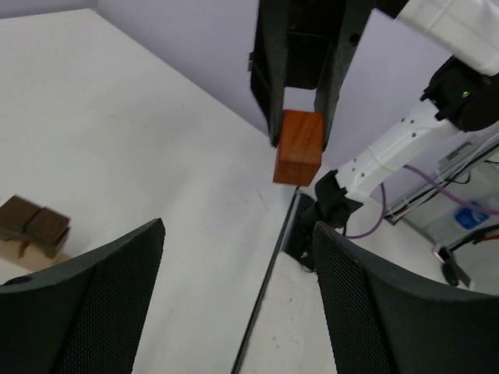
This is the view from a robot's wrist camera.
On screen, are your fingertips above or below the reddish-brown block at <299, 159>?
below
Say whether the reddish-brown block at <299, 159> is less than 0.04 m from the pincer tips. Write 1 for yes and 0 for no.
0
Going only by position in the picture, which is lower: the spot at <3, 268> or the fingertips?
the spot at <3, 268>
